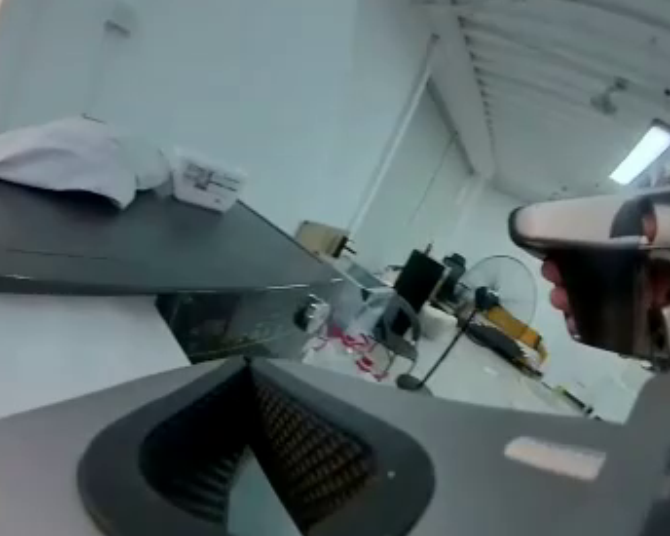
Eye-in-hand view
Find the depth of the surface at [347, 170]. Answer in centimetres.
192cm.
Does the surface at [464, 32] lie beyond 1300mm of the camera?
Yes.
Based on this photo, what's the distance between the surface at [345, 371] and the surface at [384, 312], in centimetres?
123cm.
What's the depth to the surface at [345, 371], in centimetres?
129cm.
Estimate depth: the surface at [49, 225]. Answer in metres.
0.21m.
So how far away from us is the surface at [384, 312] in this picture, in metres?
2.47m.
